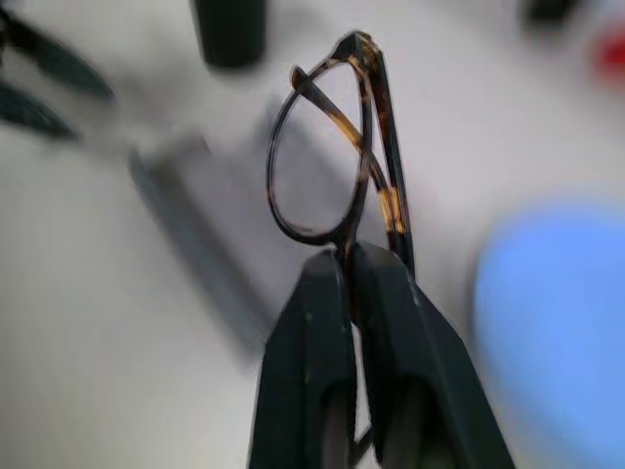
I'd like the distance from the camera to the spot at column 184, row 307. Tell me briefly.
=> Approximately 23.1 cm.
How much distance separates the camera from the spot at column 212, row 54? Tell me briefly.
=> Looks like 32.5 cm.
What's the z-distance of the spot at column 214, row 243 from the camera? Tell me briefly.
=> Approximately 25.6 cm.
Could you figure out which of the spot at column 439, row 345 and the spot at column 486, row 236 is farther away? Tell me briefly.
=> The spot at column 486, row 236, I'd say.
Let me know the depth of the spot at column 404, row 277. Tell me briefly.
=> It's roughly 7.5 cm from the lens.
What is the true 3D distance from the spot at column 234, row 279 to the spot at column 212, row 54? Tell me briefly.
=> Around 20.2 cm, point to point.
